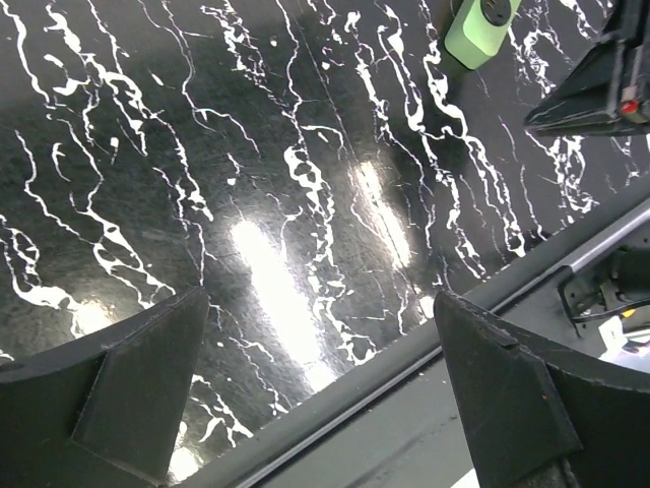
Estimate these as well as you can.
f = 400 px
[request] The surface at column 77, row 432 to the surface at column 481, row 314, how far? Use meters.
[reply] 0.101m
[request] what depth is the surface at column 410, row 121 at
Use meters.
[reply] 0.383m
[request] Work out how far the surface at column 352, row 105 is from the surface at column 410, row 121. Use meters.
[reply] 0.062m
